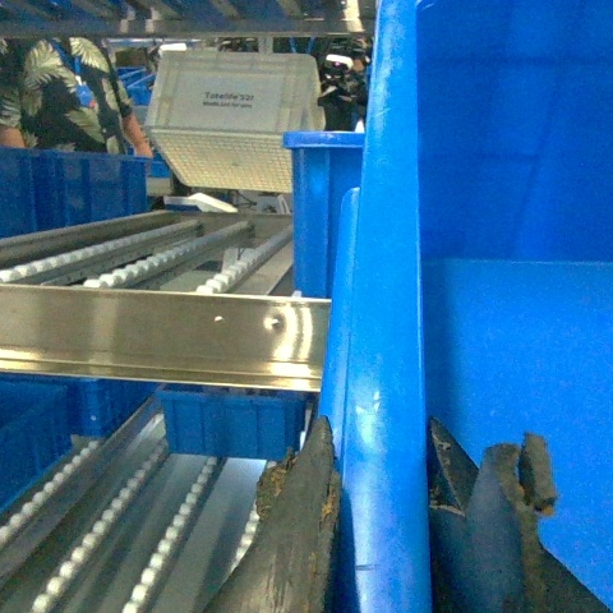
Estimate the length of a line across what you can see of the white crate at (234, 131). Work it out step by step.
Actual size ≈ 30.0 cm
Endpoints: (232, 188), (237, 54)
Size in the image = √((237 − 232)² + (188 − 54)²) = 134 px
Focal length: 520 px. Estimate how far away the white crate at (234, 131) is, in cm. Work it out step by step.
Depth = focal length × actual size / size in the image = 520 × 30.0 / 134 = 116.4 cm
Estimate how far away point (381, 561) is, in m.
0.08
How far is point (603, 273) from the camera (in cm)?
29.9
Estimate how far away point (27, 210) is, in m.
1.10
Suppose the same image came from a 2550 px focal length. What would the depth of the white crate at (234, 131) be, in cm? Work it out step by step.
Depth = focal length × actual size / size in the image = 2550 × 30.0 / 134 = 570.9 cm
